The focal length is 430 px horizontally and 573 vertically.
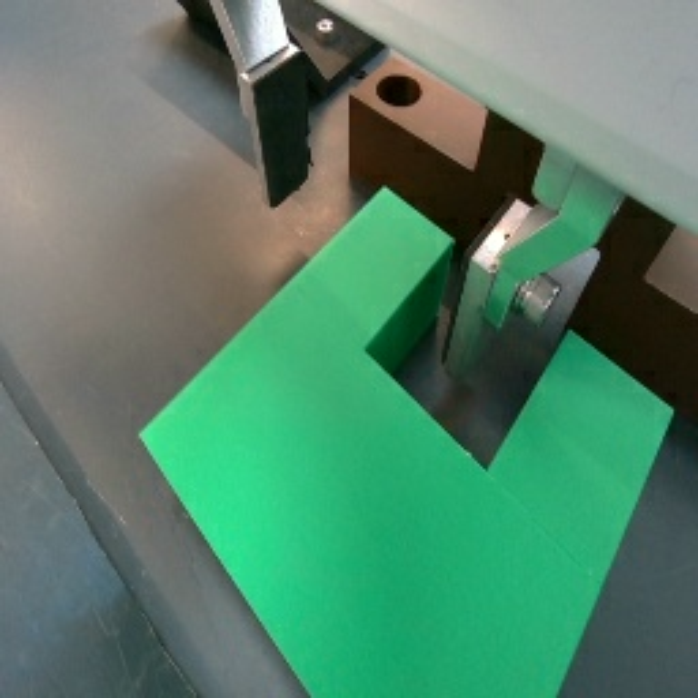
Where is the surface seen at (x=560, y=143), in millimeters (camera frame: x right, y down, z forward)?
(34, -24, 65)

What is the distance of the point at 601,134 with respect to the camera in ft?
0.197

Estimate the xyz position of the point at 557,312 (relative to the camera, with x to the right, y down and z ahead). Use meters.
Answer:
(0.083, -0.010, 0.163)

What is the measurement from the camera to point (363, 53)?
0.780 feet

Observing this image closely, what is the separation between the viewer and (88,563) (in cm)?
11.2

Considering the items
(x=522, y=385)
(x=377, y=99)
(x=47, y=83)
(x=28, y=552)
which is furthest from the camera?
(x=47, y=83)

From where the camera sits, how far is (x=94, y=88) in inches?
9.29

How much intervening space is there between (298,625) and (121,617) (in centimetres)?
5.0

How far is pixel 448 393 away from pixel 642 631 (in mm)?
72

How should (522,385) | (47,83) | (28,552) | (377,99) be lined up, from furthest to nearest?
1. (47,83)
2. (377,99)
3. (522,385)
4. (28,552)

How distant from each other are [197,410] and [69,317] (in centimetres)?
8.9

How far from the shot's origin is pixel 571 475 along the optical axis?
0.103m

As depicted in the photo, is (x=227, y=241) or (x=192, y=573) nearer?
(x=192, y=573)

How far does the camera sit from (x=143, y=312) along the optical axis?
16.5 cm

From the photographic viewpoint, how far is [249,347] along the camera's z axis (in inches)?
4.79

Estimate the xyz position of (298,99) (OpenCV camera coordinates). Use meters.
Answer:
(-0.016, -0.070, 0.159)

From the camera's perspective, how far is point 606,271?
137mm

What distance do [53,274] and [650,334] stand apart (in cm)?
22.4

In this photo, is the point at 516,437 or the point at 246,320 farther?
the point at 246,320

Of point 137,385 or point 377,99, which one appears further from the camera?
point 377,99

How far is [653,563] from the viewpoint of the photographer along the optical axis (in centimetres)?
12.2

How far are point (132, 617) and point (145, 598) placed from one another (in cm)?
1.2

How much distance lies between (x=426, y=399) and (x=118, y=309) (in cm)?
12.1
